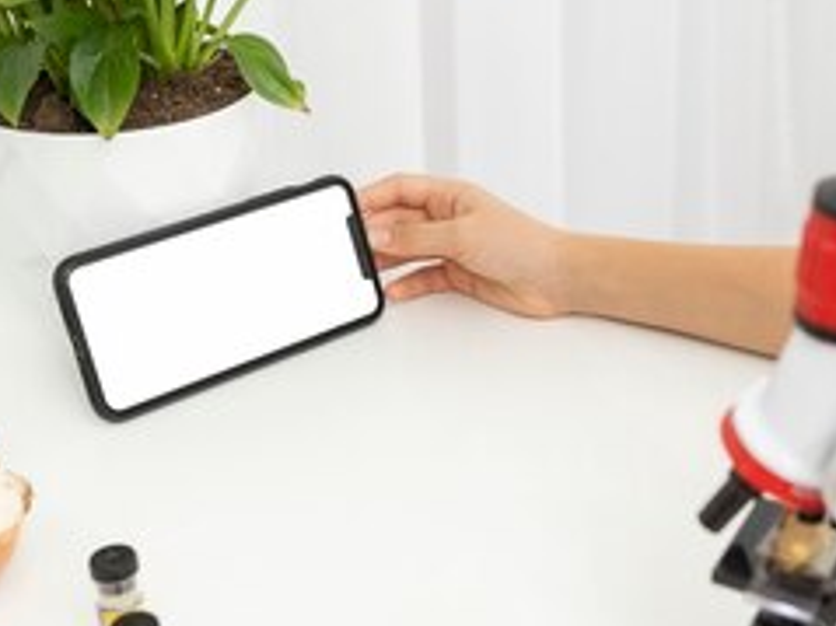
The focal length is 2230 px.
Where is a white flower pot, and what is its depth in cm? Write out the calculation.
Location: (124, 176)
Endpoints: (5, 197), (250, 155)
Size in pixels = √((250 − 5)² + (197 − 155)²) = 249 px
Actual size ≈ 10.6 cm
Depth = focal length × actual size ÷ size in pixels = 2230 × 10.6 ÷ 249 = 94.9 cm
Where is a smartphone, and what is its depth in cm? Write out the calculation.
Location: (218, 295)
Endpoints: (75, 347), (365, 239)
Size in pixels = √((365 − 75)² + (347 − 239)²) = 309 px
Actual size ≈ 13.1 cm
Depth = focal length × actual size ÷ size in pixels = 2230 × 13.1 ÷ 309 = 94.5 cm
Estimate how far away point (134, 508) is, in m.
0.867
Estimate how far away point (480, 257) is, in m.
0.986
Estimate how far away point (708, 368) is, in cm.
95.2
